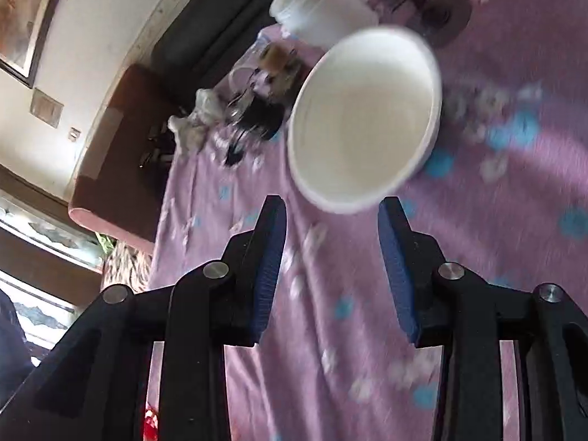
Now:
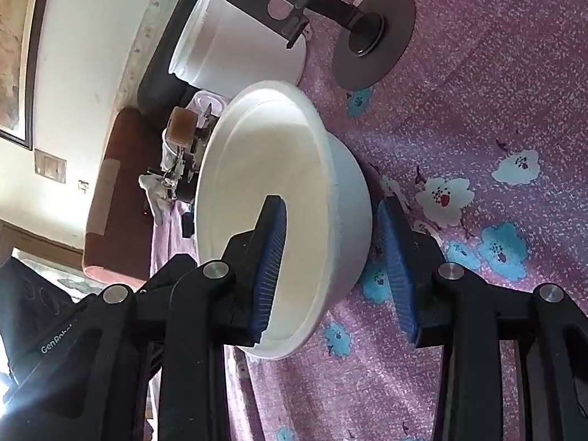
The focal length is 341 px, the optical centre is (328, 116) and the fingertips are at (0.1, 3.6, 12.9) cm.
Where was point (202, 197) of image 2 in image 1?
[299, 109]
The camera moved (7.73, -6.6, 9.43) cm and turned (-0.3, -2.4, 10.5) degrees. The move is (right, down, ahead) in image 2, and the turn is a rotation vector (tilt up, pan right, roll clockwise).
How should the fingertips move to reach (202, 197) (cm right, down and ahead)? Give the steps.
Same point in image 1: (299, 109)
Lens distortion: too large to triangulate
Estimated depth ≈ 23.3 cm
Right of the camera ≈ -9.3 cm
Down from the camera ≈ 5.9 cm
From the fingertips = (right, down, depth) - fingertips = (-9.3, 5.9, 23.3) - (0.1, 3.6, 12.9) = (-9.4, 2.3, 10.4) cm
Between the fingers? no
